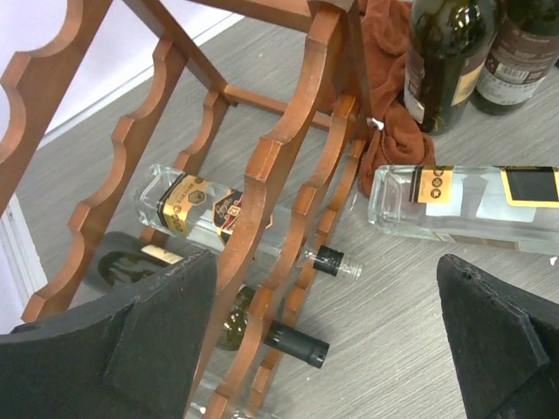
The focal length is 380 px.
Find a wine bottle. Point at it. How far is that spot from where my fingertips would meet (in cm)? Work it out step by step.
Where the fingertips would meet: pixel (325, 257), depth: about 14.9 cm
Wine bottle: pixel (453, 25), depth: about 29.5 cm
Forward = object depth - fingertip depth = 29.5 - 14.9 = 14.6 cm
Right of the fingertips: about 9.9 cm
Down from the fingertips: about -16.4 cm
Distance = sqrt(forward^2 + right^2 + down^2) = sqrt(14.6^2 + 9.9^2 + (-16.4)^2) = 24.1 cm
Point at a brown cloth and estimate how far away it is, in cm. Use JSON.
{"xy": [402, 146], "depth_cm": 44.8}
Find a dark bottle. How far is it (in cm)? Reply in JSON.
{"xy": [127, 261], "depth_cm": 42.3}
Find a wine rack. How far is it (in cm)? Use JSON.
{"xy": [39, 72], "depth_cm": 27.7}
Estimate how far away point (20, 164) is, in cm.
28.9
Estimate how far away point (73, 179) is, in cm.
55.3
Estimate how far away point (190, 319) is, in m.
0.122
